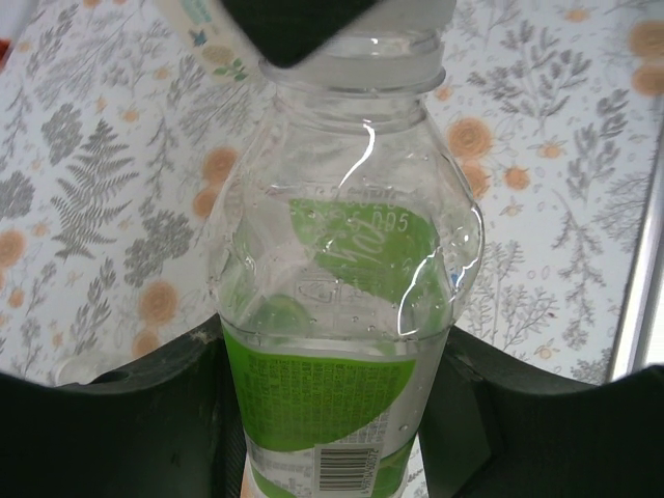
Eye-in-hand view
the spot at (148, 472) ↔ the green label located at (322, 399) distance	36 millimetres
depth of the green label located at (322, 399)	87 millimetres
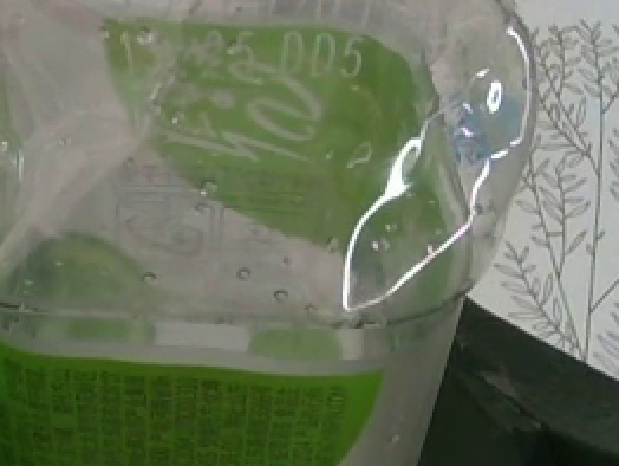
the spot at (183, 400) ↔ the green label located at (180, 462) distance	9 millimetres
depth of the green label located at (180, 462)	88 millimetres
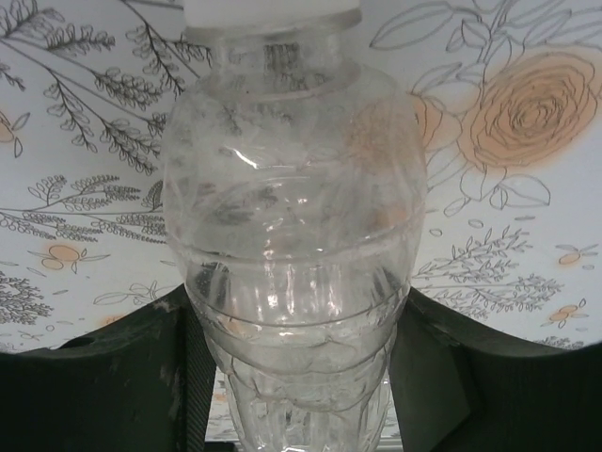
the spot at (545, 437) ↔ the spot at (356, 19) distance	90 millimetres
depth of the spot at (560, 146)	119 millimetres
